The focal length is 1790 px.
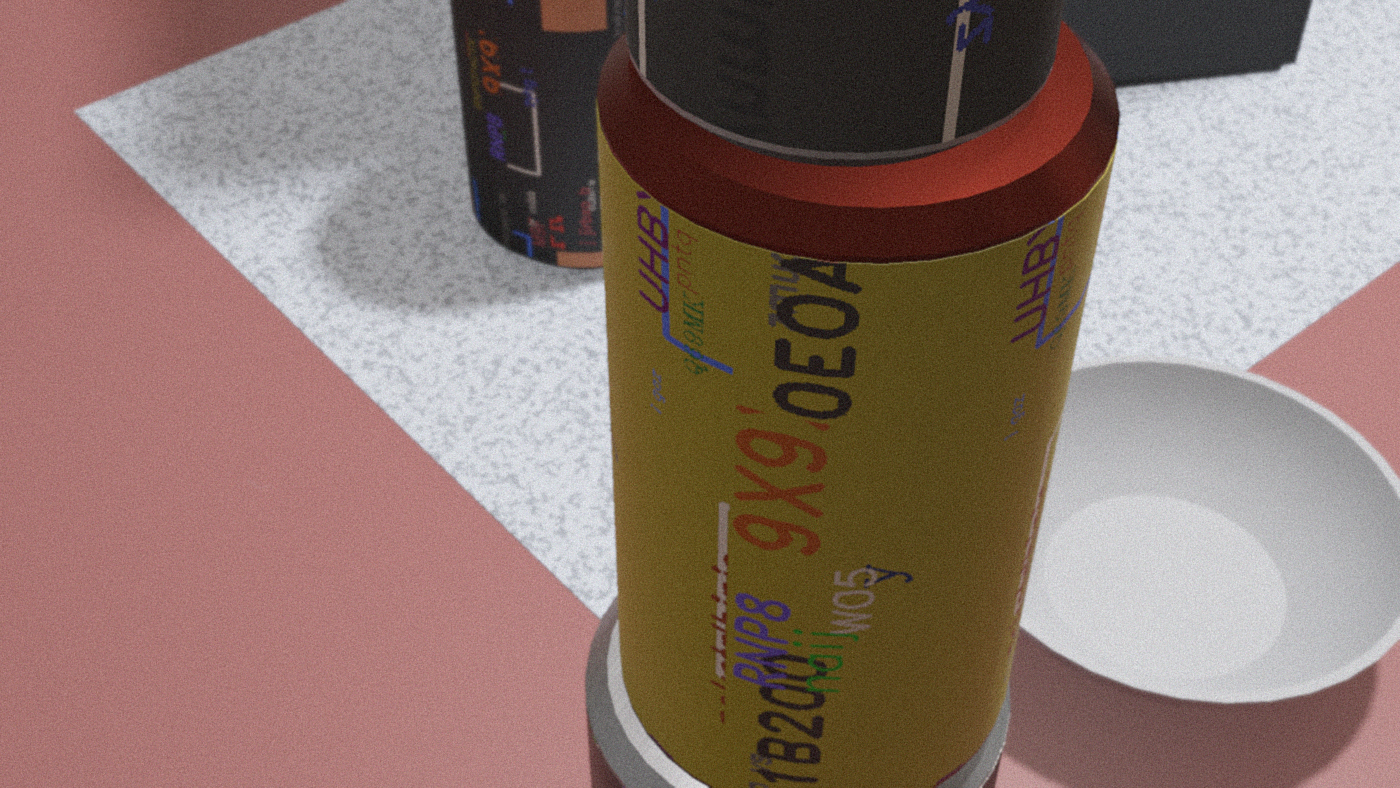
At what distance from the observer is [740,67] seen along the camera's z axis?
198 millimetres

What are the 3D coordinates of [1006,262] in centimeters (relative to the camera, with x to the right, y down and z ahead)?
(3.6, -1.5, 20.9)

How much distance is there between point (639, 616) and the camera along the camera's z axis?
27.4 cm

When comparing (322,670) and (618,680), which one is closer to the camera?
(618,680)

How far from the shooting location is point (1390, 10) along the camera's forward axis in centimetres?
73.2

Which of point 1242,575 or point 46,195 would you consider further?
point 46,195

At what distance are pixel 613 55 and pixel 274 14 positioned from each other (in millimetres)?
534

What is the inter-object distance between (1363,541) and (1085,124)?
0.320m

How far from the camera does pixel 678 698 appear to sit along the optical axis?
0.903ft

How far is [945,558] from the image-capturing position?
243 millimetres

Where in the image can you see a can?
(837, 427)

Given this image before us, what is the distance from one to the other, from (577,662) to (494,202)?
178 millimetres

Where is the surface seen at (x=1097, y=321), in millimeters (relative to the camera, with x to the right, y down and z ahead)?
(132, -24, 592)

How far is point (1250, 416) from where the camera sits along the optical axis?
20.66 inches

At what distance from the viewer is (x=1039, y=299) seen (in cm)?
21.7

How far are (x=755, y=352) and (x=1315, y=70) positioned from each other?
0.551 meters

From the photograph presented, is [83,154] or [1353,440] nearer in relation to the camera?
[1353,440]

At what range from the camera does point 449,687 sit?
1.586ft
